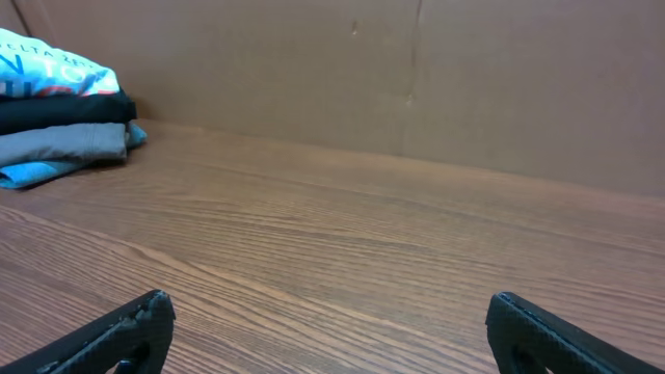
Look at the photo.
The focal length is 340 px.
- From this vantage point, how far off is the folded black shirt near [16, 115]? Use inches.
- approximately 20.4 inches
